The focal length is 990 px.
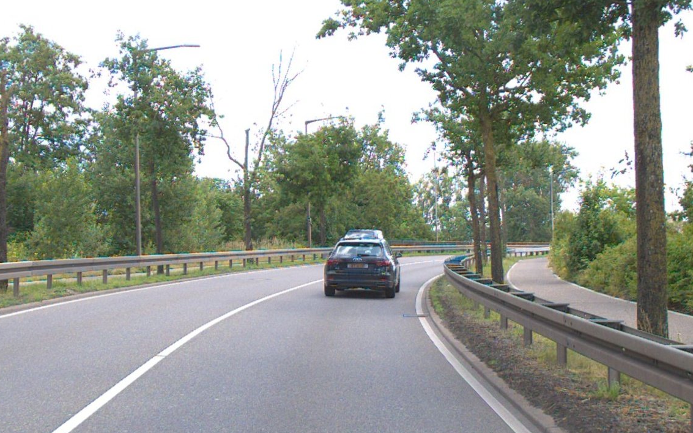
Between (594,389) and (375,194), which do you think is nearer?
(594,389)

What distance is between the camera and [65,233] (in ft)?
139

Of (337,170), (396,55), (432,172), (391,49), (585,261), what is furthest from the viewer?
(337,170)

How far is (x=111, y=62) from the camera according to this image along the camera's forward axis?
1322 inches

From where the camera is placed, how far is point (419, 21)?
20.2 m

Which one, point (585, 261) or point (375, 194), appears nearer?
point (585, 261)

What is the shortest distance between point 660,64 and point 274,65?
118 feet

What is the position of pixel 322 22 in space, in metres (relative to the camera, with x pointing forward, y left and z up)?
(22.89, 0.56, 4.28)

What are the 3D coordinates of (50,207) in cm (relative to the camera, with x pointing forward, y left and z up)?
(4190, 1270, 39)

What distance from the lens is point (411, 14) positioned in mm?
20102

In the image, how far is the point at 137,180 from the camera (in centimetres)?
4026

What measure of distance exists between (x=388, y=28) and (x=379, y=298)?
20.8 ft

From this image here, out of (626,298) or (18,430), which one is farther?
(626,298)

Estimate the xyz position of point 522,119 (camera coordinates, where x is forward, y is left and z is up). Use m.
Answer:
(22.45, -3.94, 2.07)

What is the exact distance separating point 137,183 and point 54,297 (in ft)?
66.3

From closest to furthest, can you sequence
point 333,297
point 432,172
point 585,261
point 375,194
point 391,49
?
point 391,49, point 333,297, point 585,261, point 432,172, point 375,194

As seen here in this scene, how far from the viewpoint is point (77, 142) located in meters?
60.1

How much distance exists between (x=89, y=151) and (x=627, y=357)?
52.9m

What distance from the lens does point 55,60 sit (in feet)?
187

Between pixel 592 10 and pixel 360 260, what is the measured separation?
13.6 m

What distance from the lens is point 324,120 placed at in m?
57.9

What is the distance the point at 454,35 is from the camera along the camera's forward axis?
20.5 meters

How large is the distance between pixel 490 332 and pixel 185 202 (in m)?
34.5
